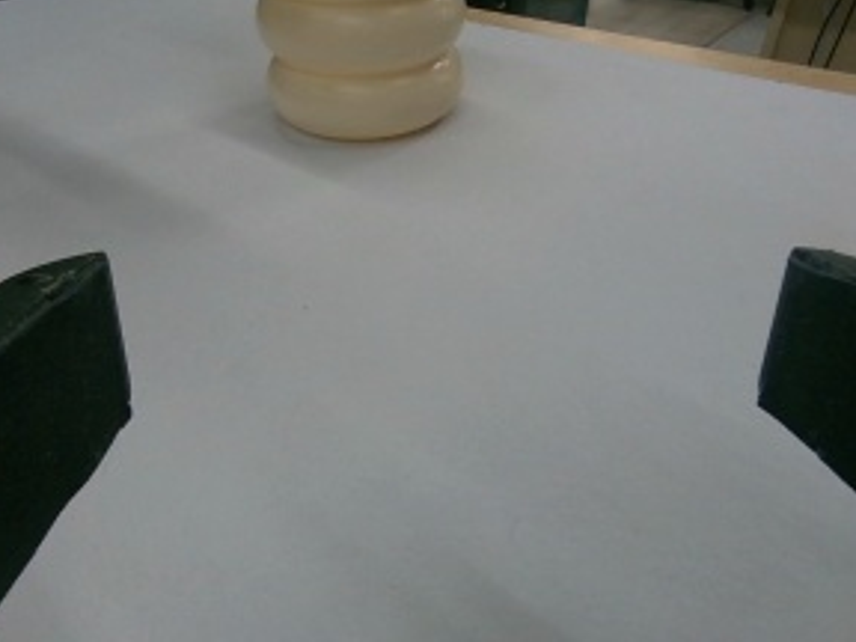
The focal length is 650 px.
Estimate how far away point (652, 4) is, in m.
2.979
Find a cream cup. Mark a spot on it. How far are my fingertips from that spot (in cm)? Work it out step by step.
Where the fingertips would meet: at (448, 334), depth ≈ 11.2 cm
Cream cup: at (367, 25), depth ≈ 28.6 cm
Ahead = object depth − fingertip depth = 28.6 − 11.2 = 17.4 cm
Right of the fingertips ≈ -2.2 cm
Down from the fingertips ≈ -12.5 cm
Total distance = √(ahead² + right² + down²) = √(17.4² + (-2.2)² + (-12.5)²) = 21.5 cm
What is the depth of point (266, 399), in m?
0.188
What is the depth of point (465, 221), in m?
0.260
